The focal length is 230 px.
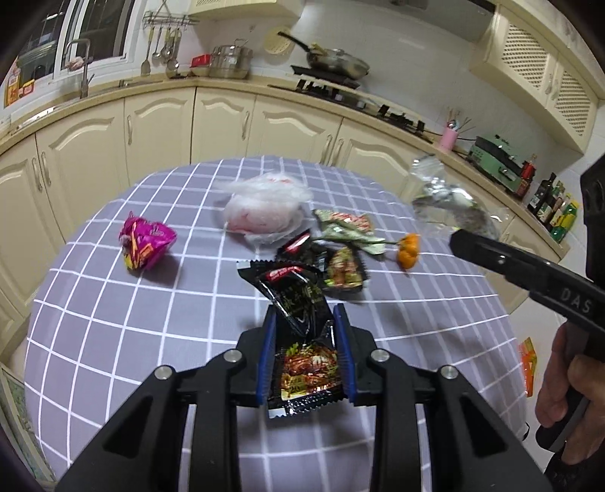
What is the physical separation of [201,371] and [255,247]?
0.508 ft

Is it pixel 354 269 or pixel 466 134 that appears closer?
pixel 354 269

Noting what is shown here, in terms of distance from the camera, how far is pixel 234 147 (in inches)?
40.18

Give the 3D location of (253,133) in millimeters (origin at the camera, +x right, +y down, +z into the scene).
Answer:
(-233, -545, 946)

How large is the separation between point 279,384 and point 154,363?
8.7 centimetres

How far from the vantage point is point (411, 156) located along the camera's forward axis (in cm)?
74.6

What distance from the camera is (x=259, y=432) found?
0.10 metres

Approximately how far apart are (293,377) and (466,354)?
0.19 metres

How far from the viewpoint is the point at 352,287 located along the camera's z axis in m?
0.20

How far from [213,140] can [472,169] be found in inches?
47.48

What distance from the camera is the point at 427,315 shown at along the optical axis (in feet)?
0.67

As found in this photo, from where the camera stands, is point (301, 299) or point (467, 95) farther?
point (467, 95)

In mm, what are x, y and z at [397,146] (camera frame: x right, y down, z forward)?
(344, -395, 750)

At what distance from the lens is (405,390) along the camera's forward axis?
2.33 inches

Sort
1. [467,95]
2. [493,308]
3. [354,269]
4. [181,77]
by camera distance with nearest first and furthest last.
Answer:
[354,269] < [493,308] < [467,95] < [181,77]

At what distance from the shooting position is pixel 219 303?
0.537 feet

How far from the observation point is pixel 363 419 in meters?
0.12
